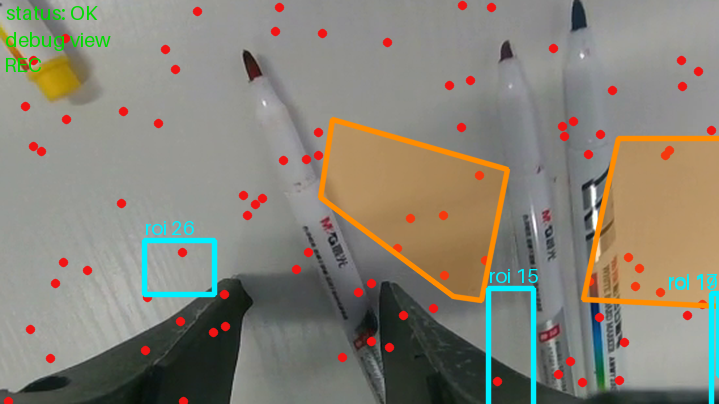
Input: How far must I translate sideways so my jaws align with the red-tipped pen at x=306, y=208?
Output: Left 0.8 cm
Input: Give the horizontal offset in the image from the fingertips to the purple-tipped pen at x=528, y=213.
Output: Right 5.2 cm
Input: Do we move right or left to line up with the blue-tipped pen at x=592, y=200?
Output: Right
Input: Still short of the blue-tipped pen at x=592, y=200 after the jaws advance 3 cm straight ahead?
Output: No
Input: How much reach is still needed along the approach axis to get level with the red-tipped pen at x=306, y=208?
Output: Approx. 1.2 cm
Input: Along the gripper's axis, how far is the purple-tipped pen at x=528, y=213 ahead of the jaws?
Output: Approx. 1.1 cm
